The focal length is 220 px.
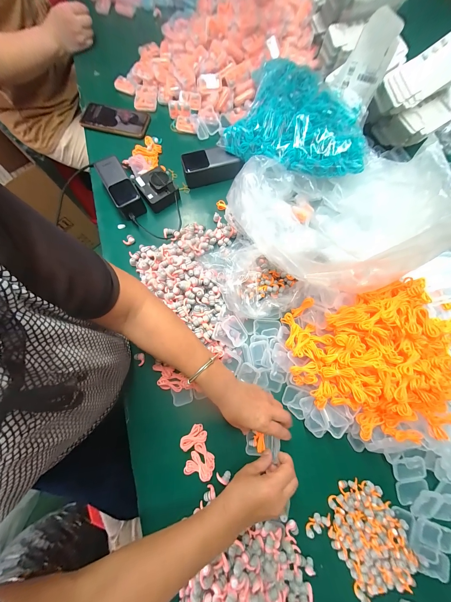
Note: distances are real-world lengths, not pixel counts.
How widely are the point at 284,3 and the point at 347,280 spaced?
2.224 feet

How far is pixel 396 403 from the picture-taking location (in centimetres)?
32.2

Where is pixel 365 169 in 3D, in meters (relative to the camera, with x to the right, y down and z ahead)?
(0.264, -0.249, 0.411)

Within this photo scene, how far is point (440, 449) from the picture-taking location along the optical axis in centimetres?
34.7

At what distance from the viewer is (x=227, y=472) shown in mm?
383

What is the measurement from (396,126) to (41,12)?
1025mm

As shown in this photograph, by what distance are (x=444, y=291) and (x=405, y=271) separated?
7.17 inches

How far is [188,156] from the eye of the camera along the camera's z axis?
1.568 ft

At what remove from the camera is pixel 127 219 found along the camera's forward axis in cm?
49.0

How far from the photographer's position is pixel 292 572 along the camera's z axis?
354 mm

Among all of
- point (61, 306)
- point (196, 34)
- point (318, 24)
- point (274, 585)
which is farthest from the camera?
point (318, 24)

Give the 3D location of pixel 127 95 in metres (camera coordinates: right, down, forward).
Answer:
(-0.259, -0.545, 0.576)

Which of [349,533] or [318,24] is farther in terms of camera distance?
[318,24]

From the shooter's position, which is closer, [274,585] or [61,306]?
[61,306]

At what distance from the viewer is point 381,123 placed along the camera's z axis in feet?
1.751

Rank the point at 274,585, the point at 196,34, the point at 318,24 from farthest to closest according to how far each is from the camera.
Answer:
the point at 318,24 → the point at 196,34 → the point at 274,585

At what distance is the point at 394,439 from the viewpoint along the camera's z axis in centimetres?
34.5

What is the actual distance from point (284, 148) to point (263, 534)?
27.41 inches

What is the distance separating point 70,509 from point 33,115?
1.487 metres

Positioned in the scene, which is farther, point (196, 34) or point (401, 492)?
point (196, 34)

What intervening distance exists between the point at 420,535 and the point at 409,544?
0.091 ft

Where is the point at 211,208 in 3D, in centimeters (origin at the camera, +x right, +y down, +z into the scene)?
(-3.3, -21.5, 50.6)

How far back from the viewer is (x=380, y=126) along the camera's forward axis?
0.538 metres
